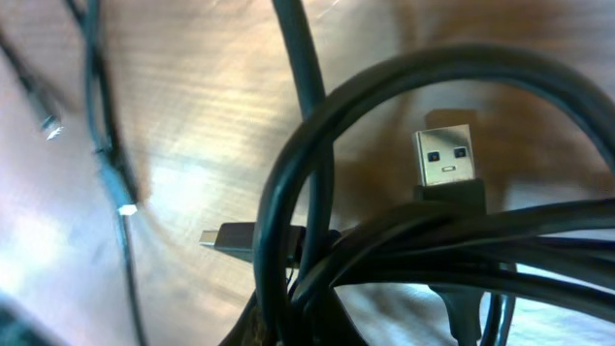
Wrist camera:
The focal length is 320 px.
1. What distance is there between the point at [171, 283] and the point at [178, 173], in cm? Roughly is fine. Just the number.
9
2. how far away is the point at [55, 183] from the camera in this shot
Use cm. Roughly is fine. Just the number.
22
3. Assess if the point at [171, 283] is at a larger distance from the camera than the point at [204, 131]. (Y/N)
Y.
